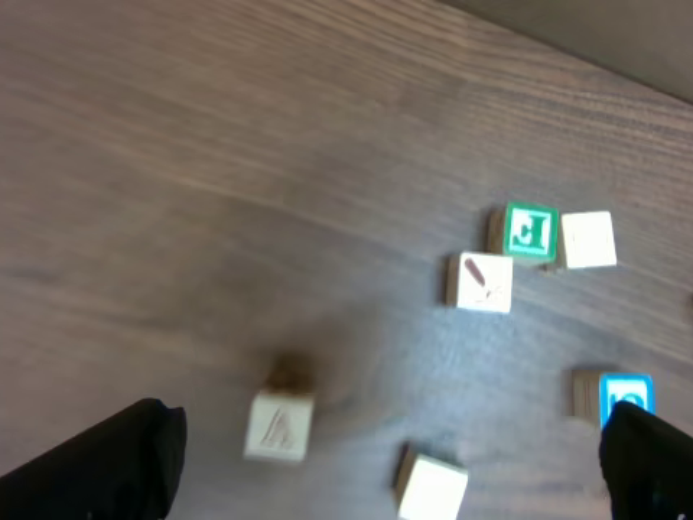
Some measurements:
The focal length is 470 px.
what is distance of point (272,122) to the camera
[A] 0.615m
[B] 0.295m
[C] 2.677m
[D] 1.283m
B
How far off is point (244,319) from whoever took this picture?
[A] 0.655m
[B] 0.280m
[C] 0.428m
B
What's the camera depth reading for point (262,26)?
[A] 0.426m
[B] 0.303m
B
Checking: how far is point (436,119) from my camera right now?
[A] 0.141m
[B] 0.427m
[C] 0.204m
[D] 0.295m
D
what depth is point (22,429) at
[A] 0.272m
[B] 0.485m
A
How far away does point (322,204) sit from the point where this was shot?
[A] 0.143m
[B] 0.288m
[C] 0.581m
B
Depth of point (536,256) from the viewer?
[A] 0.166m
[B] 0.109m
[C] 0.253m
C
